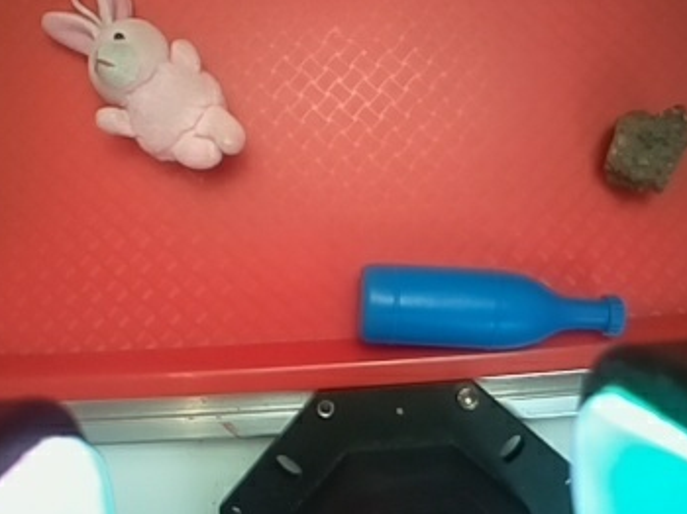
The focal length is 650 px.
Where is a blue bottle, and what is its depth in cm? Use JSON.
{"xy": [430, 307], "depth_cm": 26.1}
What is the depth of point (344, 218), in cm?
28.5
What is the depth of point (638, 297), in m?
0.286
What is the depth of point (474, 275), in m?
0.269
